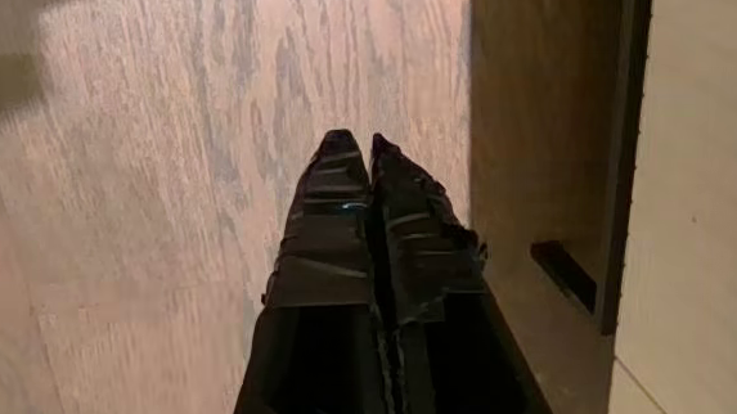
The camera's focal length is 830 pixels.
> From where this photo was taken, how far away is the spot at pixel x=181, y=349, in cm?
57.2
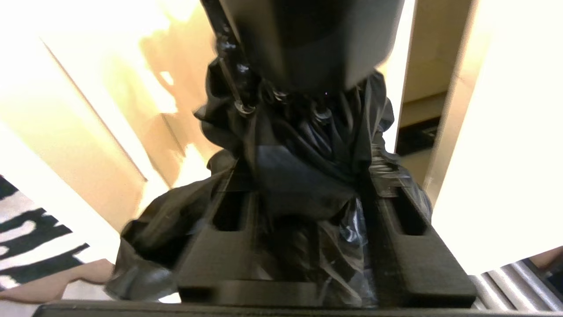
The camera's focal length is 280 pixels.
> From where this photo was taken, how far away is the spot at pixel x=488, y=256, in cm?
35.1
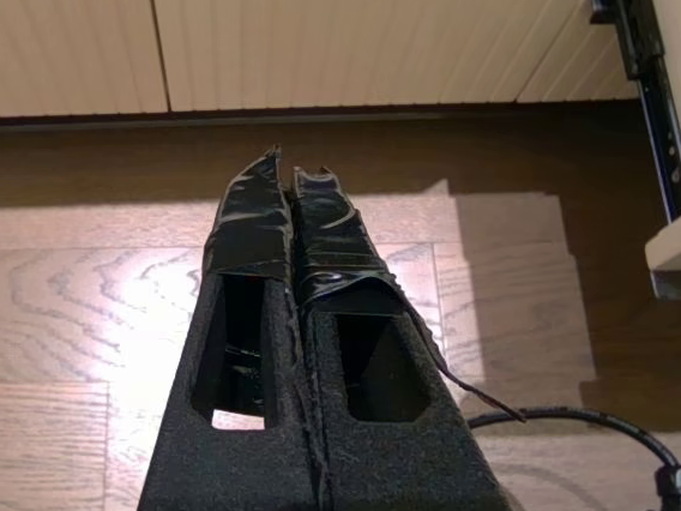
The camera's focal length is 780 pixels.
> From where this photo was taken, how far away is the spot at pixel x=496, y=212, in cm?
83.6
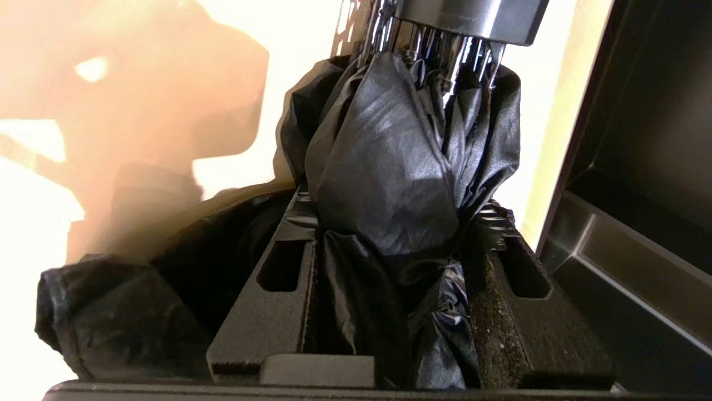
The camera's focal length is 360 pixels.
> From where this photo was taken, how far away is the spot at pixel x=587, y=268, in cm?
58.6
